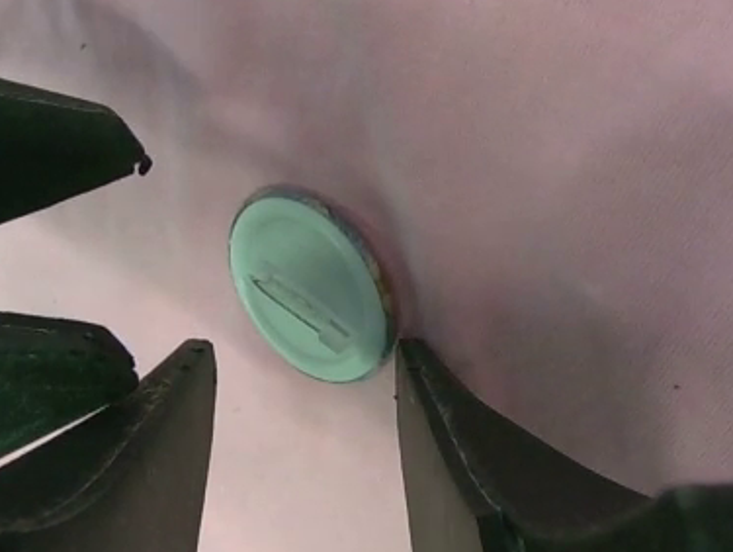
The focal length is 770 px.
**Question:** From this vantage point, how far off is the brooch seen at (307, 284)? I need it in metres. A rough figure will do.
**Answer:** About 0.15 metres from the camera.

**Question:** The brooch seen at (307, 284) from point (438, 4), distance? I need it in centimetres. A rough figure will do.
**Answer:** Just about 6 centimetres.

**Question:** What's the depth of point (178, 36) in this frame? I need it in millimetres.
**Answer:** Point (178, 36) sits about 145 millimetres away.

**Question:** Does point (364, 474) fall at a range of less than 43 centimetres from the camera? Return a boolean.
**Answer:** True

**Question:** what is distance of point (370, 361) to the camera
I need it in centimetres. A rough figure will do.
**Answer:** Approximately 15 centimetres.

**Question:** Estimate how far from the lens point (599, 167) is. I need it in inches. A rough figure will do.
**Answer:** About 4 inches.

